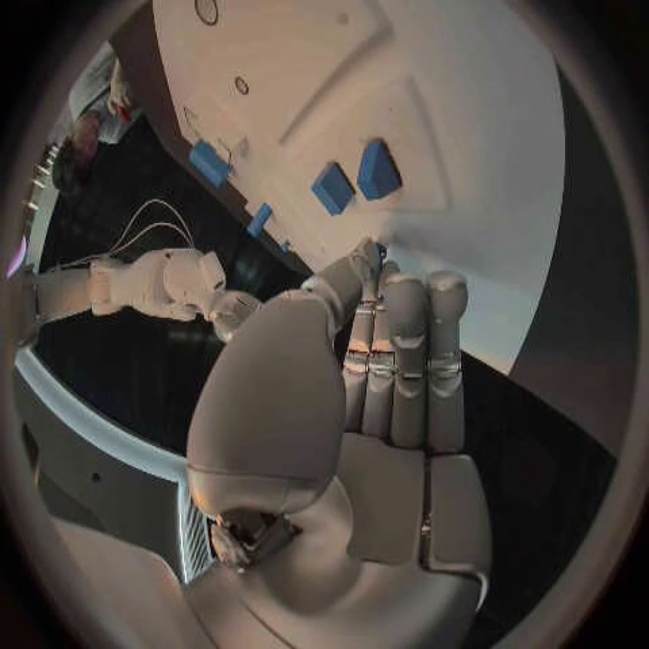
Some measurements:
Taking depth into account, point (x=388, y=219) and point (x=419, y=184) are 3.9 centimetres apart.
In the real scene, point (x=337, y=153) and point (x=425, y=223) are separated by 6.0 centimetres, point to point.
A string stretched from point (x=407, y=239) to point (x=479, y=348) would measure 12.9 centimetres.
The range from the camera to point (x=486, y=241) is 6.8 centimetres.
